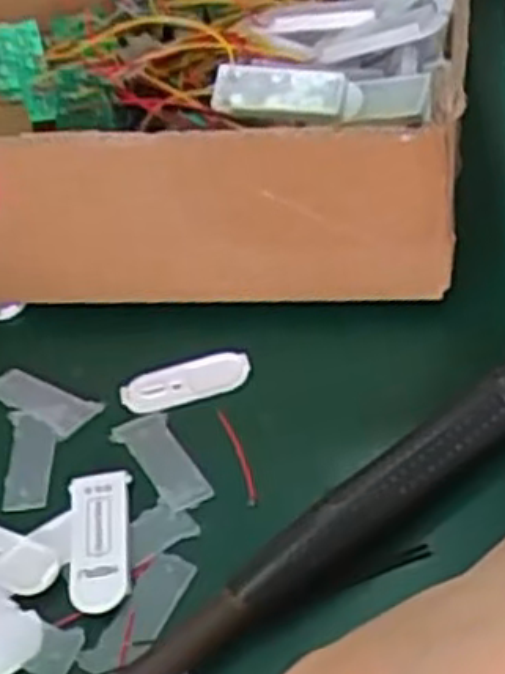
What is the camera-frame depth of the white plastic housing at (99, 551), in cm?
34.7
